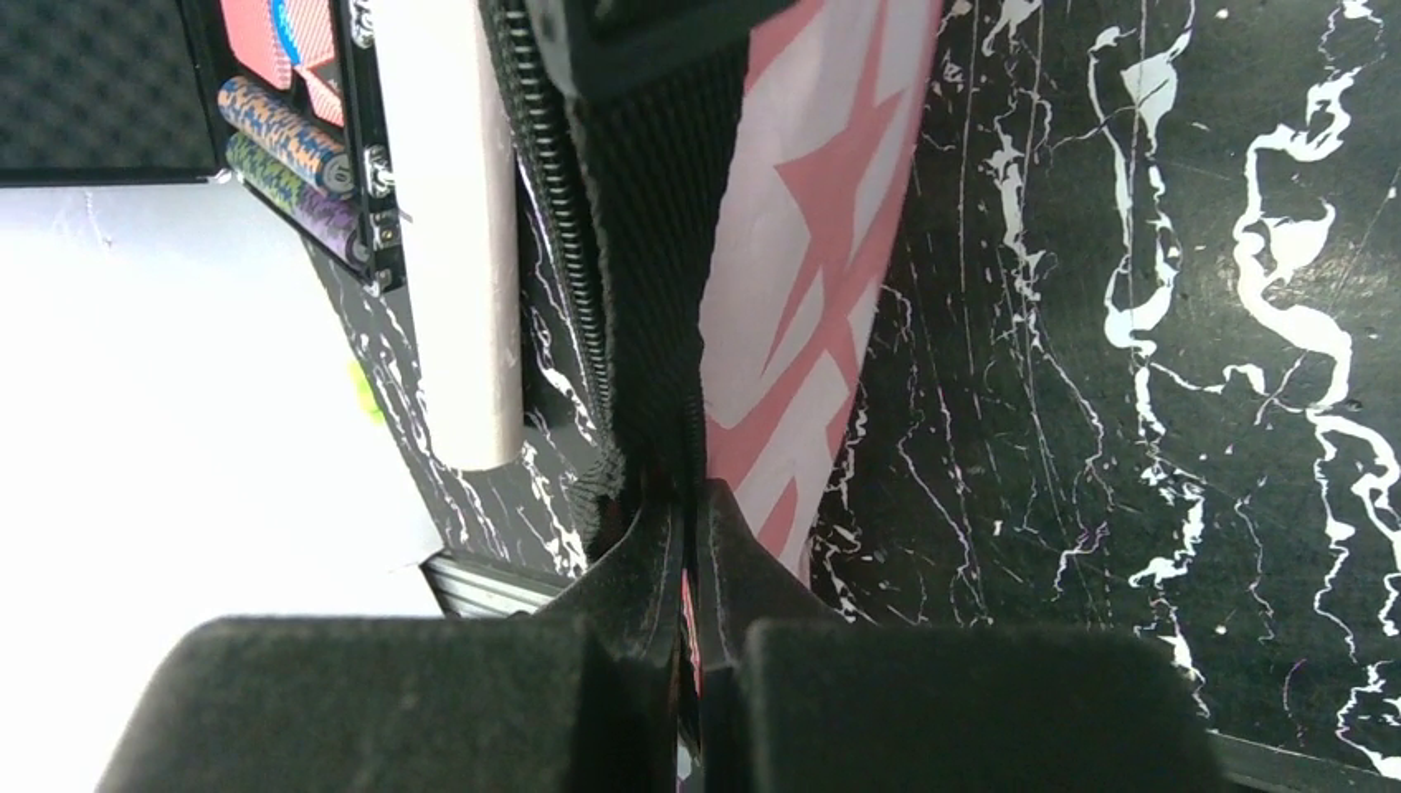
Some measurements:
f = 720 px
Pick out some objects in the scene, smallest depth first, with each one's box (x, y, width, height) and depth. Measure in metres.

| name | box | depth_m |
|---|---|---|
| patterned cylindrical roll | [218, 76, 137, 121] | 0.484 |
| patterned cylindrical roll | [226, 134, 142, 134] | 0.508 |
| black organizer box | [0, 0, 405, 291] | 0.529 |

